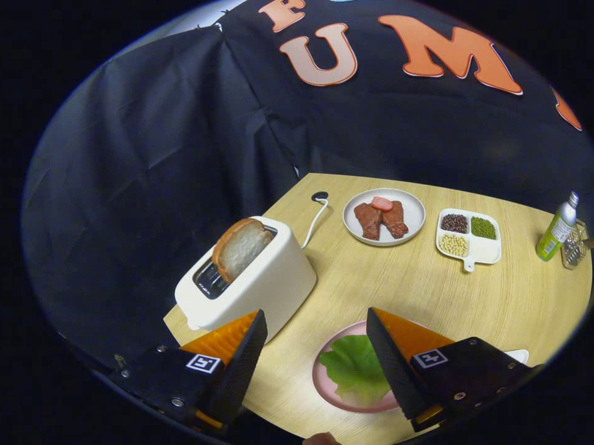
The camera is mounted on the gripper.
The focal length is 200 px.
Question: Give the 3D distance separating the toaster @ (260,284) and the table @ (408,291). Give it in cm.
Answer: 25.6

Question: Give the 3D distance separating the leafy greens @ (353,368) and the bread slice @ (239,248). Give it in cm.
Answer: 25.9

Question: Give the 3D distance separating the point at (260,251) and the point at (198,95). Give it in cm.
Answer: 86.5

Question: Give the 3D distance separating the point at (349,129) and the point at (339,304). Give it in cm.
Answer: 72.5

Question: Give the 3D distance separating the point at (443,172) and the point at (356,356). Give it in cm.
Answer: 66.5

